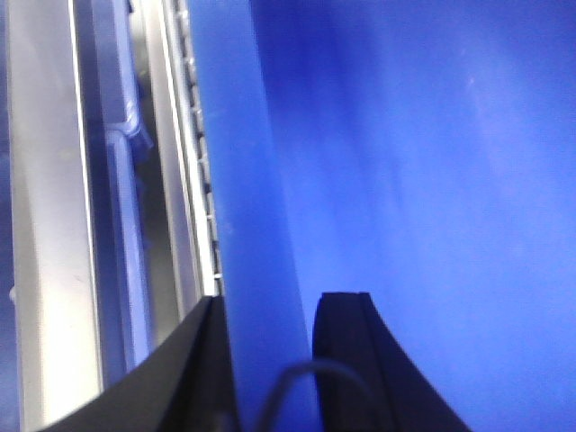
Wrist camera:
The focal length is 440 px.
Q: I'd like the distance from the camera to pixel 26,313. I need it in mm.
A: Its depth is about 211 mm.
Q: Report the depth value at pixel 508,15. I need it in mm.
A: That's 297 mm.
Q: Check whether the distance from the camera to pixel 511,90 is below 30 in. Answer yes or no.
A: Yes
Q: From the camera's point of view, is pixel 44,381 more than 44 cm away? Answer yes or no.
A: No
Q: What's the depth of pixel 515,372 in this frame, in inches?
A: Around 9.8 in.
